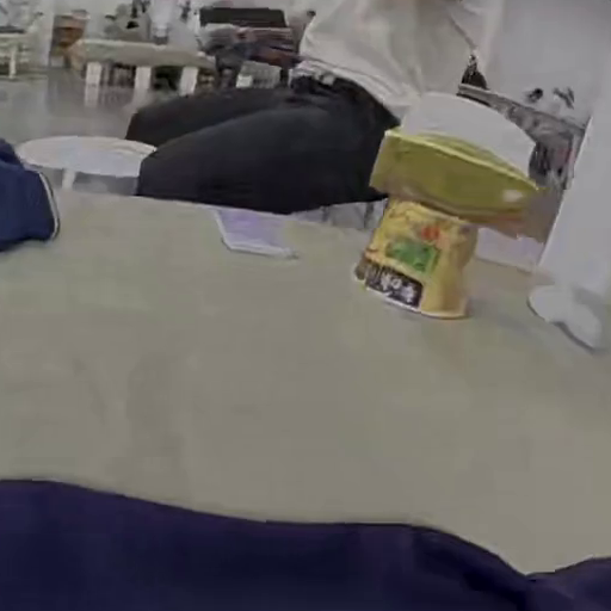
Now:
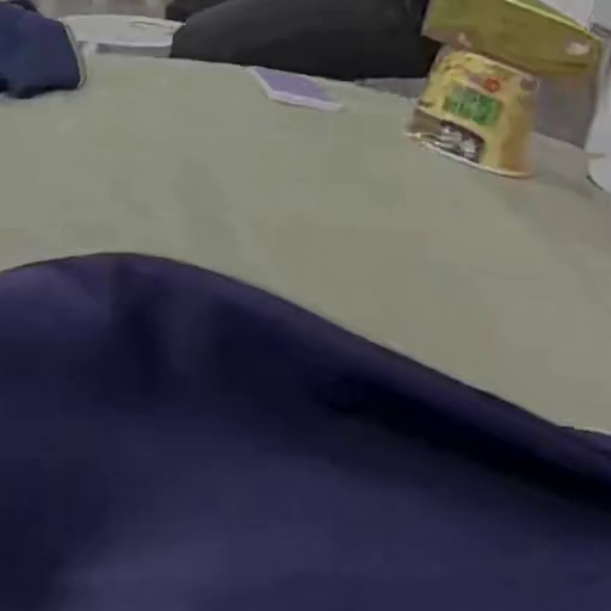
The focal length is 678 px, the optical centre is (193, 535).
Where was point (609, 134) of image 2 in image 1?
[559, 248]
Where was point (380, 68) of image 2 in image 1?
[342, 193]
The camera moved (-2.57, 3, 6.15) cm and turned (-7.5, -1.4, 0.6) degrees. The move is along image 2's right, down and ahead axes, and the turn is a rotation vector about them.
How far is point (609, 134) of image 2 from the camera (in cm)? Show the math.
Same point in image 1: (559, 248)
Lens distortion: too large to triangulate
Estimated depth ≈ 105.6 cm
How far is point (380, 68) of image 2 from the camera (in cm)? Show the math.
Same point in image 1: (342, 193)
Lens distortion: too large to triangulate
Estimated depth ≈ 85.9 cm
